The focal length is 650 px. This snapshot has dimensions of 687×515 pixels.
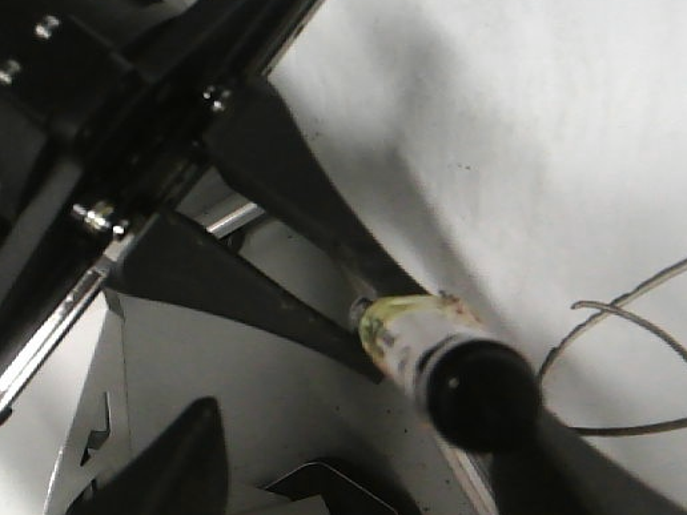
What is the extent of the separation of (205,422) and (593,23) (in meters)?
0.160

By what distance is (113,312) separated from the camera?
0.469 metres

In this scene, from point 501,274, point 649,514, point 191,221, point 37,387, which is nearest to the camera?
point 649,514

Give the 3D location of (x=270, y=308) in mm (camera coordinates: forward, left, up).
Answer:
(174, 19, -14)

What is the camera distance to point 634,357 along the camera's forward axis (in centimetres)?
19.1

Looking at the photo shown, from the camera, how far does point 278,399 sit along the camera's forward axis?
1254 mm

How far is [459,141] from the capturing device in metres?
0.242

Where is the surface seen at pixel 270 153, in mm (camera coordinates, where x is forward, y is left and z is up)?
(154, 17, 24)

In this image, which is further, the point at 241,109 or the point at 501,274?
the point at 501,274

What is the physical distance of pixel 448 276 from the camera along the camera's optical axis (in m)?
0.256

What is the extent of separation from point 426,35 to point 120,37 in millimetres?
140

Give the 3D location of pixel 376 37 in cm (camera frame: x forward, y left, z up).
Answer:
(27.8, -1.4, 9.3)

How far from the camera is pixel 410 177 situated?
269mm

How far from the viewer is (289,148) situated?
156 mm

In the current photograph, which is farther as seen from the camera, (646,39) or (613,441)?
(613,441)

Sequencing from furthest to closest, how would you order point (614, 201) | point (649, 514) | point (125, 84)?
point (614, 201), point (125, 84), point (649, 514)

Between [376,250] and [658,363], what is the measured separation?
91 millimetres

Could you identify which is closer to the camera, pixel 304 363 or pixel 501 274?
pixel 501 274

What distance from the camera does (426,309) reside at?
116mm

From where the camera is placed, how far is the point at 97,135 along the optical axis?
14.2 centimetres

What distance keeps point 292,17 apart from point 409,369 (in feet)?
0.372

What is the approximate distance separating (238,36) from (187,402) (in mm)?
1242

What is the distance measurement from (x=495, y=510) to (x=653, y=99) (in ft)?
0.500
